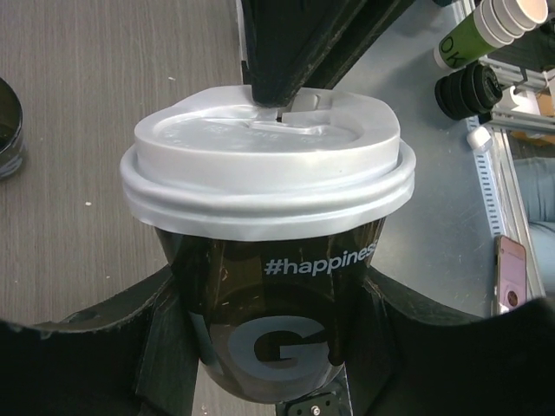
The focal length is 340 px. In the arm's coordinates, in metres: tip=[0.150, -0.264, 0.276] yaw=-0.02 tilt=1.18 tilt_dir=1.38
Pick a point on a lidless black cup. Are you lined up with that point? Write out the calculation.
Lidless black cup: pixel (12, 146)
Where the gripper would land, going straight down: (270, 251)
Gap right in the image ≈ -0.153 m
Gap up in the image ≈ 0.098 m
Image right, in the arm's axes = (cos(yaw), sin(yaw)) = (cos(-0.02), sin(-0.02)) = (1.000, -0.020)
Image up, in the arm's axes = (-sin(yaw), cos(yaw)) = (0.020, 1.000)
Move = gap right * image right + gap up * image up = -0.153 * (1.000, -0.020) + 0.098 * (0.020, 1.000) = (-0.151, 0.101) m
Target = tip + move = (0.150, -0.264) + (-0.151, 0.101) = (-0.001, -0.163) m
Length of the move = sqrt((-0.151)^2 + 0.101^2) = 0.182 m
Lined up (within 0.02 m)? 0.182 >= 0.02, so no
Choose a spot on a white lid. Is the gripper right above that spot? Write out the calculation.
White lid: pixel (214, 169)
Where the gripper would land, going straight down: (270, 251)
Gap right in the image ≈ -0.042 m
Gap up in the image ≈ 0.006 m
Image right, in the arm's axes = (cos(yaw), sin(yaw)) = (cos(-0.02), sin(-0.02)) = (1.000, -0.020)
Image up, in the arm's axes = (-sin(yaw), cos(yaw)) = (0.020, 1.000)
Move = gap right * image right + gap up * image up = -0.042 * (1.000, -0.020) + 0.006 * (0.020, 1.000) = (-0.042, 0.007) m
Target = tip + move = (0.150, -0.264) + (-0.042, 0.007) = (0.108, -0.257) m
Length of the move = sqrt((-0.042)^2 + 0.007^2) = 0.043 m
Lined up (within 0.02 m)? 0.043 >= 0.02, so no
